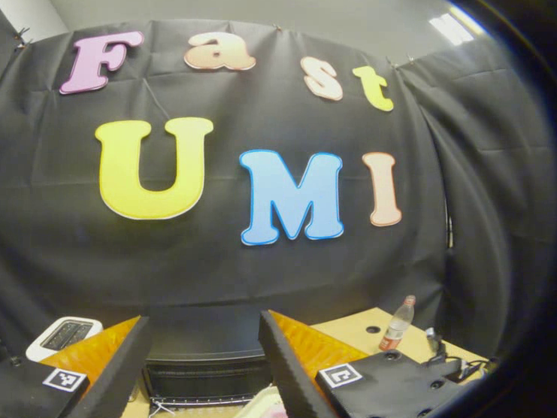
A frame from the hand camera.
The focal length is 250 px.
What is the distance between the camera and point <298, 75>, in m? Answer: about 0.77 m
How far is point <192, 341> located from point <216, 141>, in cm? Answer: about 60 cm
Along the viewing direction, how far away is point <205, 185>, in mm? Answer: about 653 mm
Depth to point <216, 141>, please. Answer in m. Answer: about 0.66 m
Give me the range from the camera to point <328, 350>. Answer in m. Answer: about 0.10 m
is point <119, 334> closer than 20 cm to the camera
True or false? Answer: true
